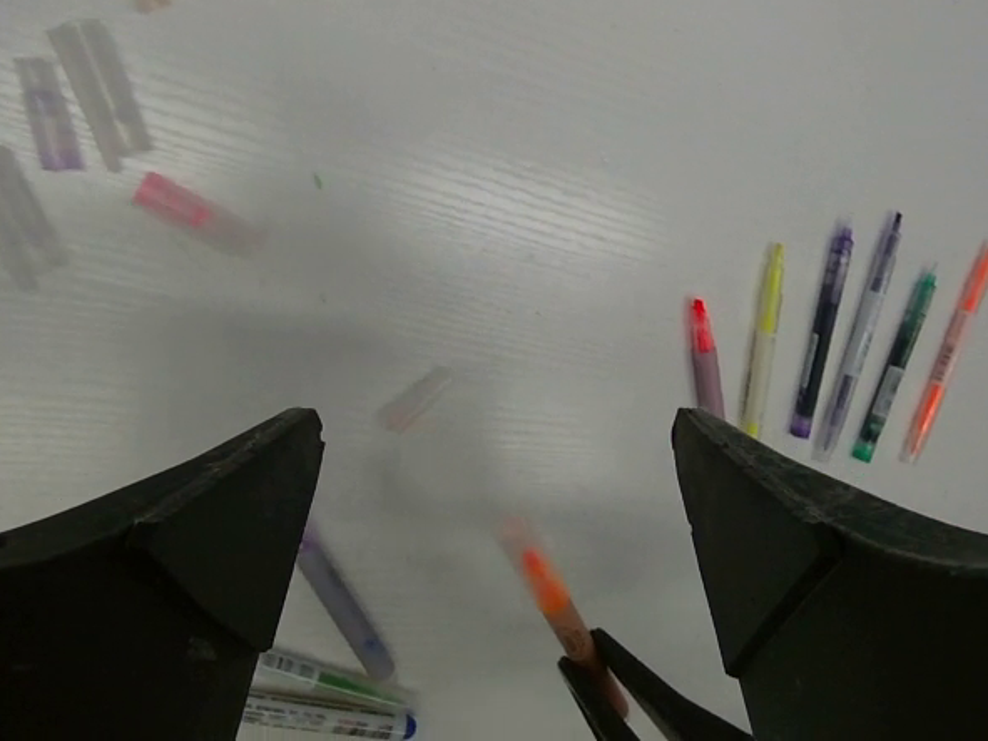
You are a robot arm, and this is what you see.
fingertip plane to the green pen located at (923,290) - 181 mm.
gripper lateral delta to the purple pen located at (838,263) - Right 173 mm.
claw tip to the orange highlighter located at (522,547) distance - 174 mm.
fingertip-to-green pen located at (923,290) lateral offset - Right 240 mm.
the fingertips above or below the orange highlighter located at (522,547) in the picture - Above.
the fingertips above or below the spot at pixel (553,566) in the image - Above.
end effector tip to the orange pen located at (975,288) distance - 379 mm.
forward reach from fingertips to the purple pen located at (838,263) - 168 mm.
